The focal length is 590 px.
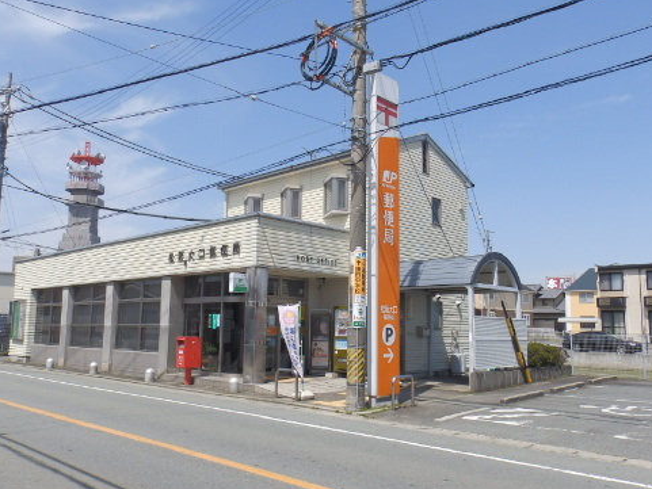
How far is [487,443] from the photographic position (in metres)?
9.83

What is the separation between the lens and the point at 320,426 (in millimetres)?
10997

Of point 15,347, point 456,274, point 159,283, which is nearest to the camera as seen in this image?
point 456,274

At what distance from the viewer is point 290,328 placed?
611 inches

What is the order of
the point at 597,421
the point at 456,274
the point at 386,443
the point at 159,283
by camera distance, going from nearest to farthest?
the point at 386,443 < the point at 597,421 < the point at 456,274 < the point at 159,283

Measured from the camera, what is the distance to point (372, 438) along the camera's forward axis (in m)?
9.89

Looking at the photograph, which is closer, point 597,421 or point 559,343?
point 597,421

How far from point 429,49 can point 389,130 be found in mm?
3884

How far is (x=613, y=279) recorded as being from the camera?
48914 millimetres

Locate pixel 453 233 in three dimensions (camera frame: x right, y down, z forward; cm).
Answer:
(508, -43, 2348)

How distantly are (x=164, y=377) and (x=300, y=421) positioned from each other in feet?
32.1

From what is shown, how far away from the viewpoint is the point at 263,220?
17.6 metres

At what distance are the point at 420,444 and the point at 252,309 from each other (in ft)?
28.5

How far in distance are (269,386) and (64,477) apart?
10006mm

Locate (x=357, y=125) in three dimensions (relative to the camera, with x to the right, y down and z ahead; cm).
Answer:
(75, -286, 1419)

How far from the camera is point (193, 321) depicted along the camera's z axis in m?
20.4

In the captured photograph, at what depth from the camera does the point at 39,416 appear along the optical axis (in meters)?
11.0

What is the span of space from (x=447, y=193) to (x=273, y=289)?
857cm

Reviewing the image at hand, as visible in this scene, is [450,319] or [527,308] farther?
[527,308]

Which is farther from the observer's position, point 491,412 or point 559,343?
point 559,343

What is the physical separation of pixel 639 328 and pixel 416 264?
3627 cm

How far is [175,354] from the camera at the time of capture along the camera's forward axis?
20170 mm

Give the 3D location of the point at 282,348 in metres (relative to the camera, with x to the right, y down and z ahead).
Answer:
(-1.42, 3.43, 19.27)
